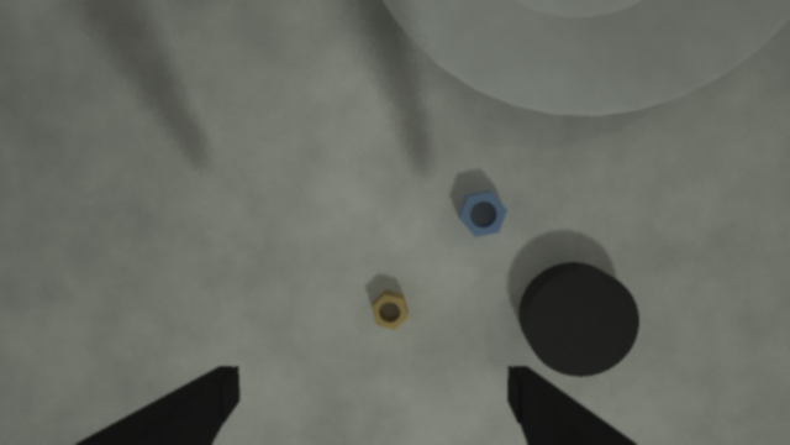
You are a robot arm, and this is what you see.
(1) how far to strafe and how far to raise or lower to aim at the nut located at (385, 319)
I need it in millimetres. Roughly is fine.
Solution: 2 millimeters to the right, then 0 millimeters up.
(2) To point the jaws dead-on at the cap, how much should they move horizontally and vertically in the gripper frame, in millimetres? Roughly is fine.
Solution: 92 millimeters to the right, then 5 millimeters up.
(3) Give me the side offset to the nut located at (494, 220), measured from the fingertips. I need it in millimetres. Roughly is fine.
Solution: 53 millimeters to the right.
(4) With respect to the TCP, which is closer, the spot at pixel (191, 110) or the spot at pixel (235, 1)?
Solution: The spot at pixel (191, 110).
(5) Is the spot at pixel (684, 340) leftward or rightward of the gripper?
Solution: Right.
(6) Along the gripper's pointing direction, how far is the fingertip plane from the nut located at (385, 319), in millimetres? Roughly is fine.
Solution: 68 millimeters.
